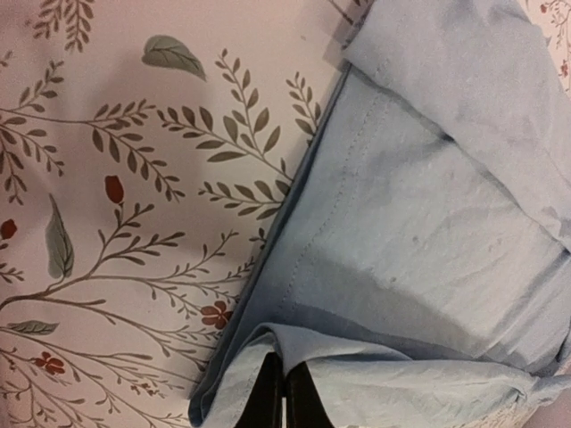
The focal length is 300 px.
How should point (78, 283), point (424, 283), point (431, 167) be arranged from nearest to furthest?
point (78, 283)
point (431, 167)
point (424, 283)

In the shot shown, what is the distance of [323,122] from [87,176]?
0.085 m

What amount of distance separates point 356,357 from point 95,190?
0.137 m

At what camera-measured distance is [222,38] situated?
0.290 ft

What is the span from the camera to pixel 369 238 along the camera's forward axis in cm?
12.5

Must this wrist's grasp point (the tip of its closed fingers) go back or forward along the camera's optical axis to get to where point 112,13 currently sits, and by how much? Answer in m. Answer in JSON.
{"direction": "back", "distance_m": 0.018}

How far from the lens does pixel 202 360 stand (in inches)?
4.84

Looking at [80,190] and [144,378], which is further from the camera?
[144,378]

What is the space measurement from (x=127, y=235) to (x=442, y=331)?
181 millimetres

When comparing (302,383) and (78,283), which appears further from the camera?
(78,283)

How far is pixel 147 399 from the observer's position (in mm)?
122

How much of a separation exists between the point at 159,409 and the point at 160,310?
0.222ft

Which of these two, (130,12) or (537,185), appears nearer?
(130,12)

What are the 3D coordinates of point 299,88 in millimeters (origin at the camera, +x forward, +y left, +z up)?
(100, -6, 42)

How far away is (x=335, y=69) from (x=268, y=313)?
0.325 ft

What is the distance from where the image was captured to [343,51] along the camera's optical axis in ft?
0.321

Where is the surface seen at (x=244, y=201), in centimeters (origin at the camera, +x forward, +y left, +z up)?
(10.7, 1.3, 0.3)

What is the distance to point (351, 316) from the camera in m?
0.135

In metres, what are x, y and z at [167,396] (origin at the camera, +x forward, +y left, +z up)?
(0.124, 0.057, -0.093)

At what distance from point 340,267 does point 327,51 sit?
86mm

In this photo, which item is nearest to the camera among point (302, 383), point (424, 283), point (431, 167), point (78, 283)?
point (302, 383)

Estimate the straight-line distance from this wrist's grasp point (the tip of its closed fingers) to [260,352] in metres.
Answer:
0.031

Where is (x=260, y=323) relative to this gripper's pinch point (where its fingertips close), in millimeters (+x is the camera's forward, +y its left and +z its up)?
(29, 10, 4)

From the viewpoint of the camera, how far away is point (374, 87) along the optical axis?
0.107 meters

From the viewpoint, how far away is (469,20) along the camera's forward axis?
0.329ft

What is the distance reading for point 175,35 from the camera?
0.275 feet

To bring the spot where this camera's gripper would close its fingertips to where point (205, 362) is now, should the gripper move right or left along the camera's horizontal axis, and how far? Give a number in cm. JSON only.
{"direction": "left", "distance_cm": 3.5}
